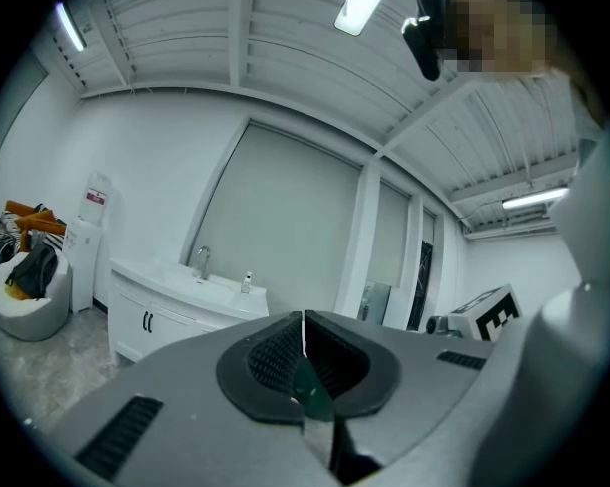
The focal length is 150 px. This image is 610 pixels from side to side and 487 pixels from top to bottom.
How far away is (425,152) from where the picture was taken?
5.174ft

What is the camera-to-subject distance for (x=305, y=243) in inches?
60.59

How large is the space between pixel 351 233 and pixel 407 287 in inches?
45.03

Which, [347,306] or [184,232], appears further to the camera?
[347,306]

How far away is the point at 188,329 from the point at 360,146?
247.8cm

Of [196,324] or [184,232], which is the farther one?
[184,232]

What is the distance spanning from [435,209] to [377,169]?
152.5cm

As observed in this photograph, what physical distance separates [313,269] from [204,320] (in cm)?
108.6

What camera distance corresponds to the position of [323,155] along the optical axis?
1.728m

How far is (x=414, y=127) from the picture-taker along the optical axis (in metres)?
1.180

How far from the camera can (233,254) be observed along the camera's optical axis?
1309 mm

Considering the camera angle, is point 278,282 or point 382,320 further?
point 382,320

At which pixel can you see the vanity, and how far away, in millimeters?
[176,310], 624 millimeters

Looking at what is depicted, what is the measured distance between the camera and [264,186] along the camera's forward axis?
4.793ft

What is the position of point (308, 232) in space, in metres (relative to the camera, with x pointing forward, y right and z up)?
(1.559, 0.041, 0.120)

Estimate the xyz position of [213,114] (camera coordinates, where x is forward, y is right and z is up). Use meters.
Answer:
(1.192, -1.007, 1.433)

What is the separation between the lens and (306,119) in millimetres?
1506

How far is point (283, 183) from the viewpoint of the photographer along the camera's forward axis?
152.5cm
